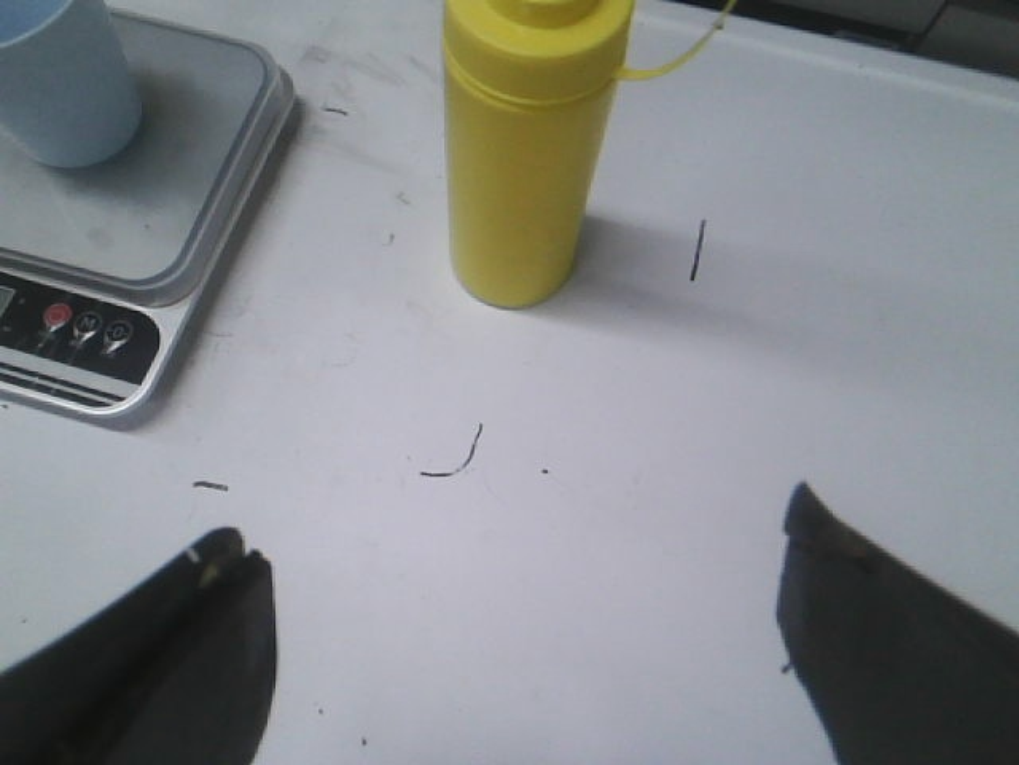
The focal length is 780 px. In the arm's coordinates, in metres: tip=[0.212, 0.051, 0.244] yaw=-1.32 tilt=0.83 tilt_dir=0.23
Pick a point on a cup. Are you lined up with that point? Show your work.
Cup: pixel (69, 94)
Where the gripper would land if lowered vertically: (510, 698)
Gap right in the image ≈ -0.175 m
Gap up in the image ≈ 0.217 m
Image right, in the arm's axes = (cos(yaw), sin(yaw)) = (cos(-1.32), sin(-1.32)) = (0.248, -0.969)
Image up, in the arm's axes = (-sin(yaw), cos(yaw)) = (0.969, 0.248)
Move = gap right * image right + gap up * image up = -0.175 * (0.248, -0.969) + 0.217 * (0.969, 0.248) = (0.167, 0.223) m
Target = tip + move = (0.212, 0.051) + (0.167, 0.223) = (0.379, 0.274) m
Length of the move = sqrt(0.167^2 + 0.223^2) = 0.279 m
Lined up (within 0.02 m)? 0.279 >= 0.02, so no
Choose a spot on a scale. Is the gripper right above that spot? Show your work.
Scale: pixel (112, 246)
Where the gripper would land if lowered vertically: (510, 698)
Gap right in the image ≈ -0.173 m
Gap up in the image ≈ 0.182 m
Image right, in the arm's axes = (cos(yaw), sin(yaw)) = (cos(-1.32), sin(-1.32)) = (0.248, -0.969)
Image up, in the arm's axes = (-sin(yaw), cos(yaw)) = (0.969, 0.248)
Move = gap right * image right + gap up * image up = -0.173 * (0.248, -0.969) + 0.182 * (0.969, 0.248) = (0.133, 0.213) m
Target = tip + move = (0.212, 0.051) + (0.133, 0.213) = (0.345, 0.264) m
Length of the move = sqrt(0.133^2 + 0.213^2) = 0.251 m
Lined up (within 0.02 m)? 0.251 >= 0.02, so no
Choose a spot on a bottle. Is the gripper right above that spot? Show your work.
Bottle: pixel (532, 64)
Where the gripper would land if lowered vertically: (510, 698)
Gap right in the image ≈ 0.008 m
Gap up in the image ≈ 0.168 m
Image right, in the arm's axes = (cos(yaw), sin(yaw)) = (cos(-1.32), sin(-1.32)) = (0.248, -0.969)
Image up, in the arm's axes = (-sin(yaw), cos(yaw)) = (0.969, 0.248)
Move = gap right * image right + gap up * image up = 0.008 * (0.248, -0.969) + 0.168 * (0.969, 0.248) = (0.165, 0.034) m
Target = tip + move = (0.212, 0.051) + (0.165, 0.034) = (0.377, 0.085) m
Length of the move = sqrt(0.165^2 + 0.034^2) = 0.168 m
Lined up (within 0.02 m)? 0.168 >= 0.02, so no
